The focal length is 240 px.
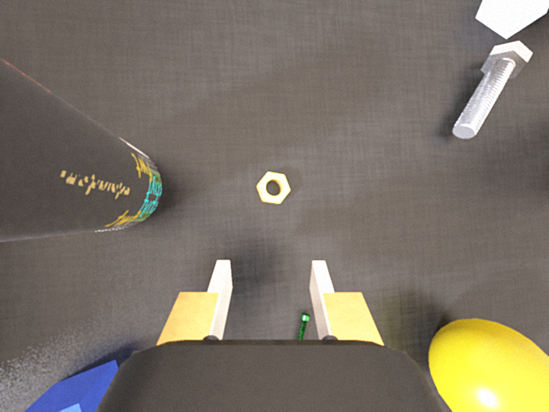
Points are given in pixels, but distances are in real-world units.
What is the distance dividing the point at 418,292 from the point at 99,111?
0.263m

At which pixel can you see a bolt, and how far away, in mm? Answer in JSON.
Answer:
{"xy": [303, 325], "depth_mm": 167}

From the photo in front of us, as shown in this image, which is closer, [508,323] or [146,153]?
[146,153]

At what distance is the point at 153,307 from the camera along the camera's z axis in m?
0.157

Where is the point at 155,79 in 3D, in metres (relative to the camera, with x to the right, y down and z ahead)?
(-0.081, -0.086, 0.163)

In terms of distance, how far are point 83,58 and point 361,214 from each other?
21.8 centimetres

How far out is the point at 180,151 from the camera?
0.163 m

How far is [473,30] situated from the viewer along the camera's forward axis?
20.5 centimetres

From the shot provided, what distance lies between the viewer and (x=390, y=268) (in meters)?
0.184

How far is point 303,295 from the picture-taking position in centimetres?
17.2

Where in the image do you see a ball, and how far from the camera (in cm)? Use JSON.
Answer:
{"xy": [489, 368], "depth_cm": 13.5}

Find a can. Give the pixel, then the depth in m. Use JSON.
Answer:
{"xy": [65, 167], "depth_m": 0.069}

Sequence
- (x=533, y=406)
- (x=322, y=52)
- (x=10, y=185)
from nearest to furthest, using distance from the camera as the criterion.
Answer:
(x=10, y=185) < (x=533, y=406) < (x=322, y=52)

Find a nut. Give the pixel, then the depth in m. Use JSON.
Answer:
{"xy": [280, 183], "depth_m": 0.165}

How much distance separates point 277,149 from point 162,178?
8.2 cm

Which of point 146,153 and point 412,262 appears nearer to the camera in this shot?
point 146,153

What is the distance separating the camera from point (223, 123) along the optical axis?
6.64 inches

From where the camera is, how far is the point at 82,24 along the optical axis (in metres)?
0.157

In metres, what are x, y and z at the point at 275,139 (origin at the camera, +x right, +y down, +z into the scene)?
(0.001, -0.048, 0.174)

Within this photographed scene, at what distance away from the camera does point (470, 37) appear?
20.4cm

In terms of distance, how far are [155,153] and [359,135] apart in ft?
0.486
